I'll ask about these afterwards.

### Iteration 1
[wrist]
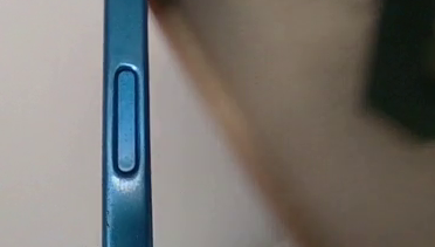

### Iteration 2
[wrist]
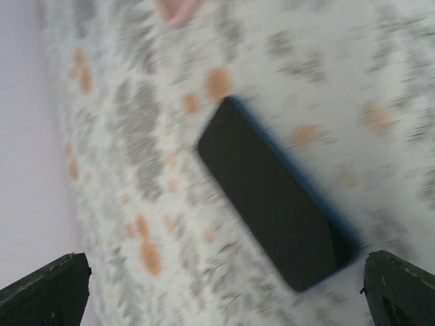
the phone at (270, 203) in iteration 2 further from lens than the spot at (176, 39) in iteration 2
no
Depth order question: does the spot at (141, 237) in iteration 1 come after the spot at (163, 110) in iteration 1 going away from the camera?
no
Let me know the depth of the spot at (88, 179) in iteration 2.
49.3 cm
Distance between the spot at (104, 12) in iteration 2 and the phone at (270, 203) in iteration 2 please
32.7 cm
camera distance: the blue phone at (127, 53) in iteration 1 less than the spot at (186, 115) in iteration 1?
yes
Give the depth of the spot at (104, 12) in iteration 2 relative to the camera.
37.2 cm
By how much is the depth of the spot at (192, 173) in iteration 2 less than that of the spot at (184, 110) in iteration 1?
10.7 cm
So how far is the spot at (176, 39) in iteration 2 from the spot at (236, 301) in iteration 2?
25.1 cm
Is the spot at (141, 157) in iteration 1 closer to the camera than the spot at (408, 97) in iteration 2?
yes
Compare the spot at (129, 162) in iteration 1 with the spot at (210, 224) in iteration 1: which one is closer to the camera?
the spot at (129, 162) in iteration 1
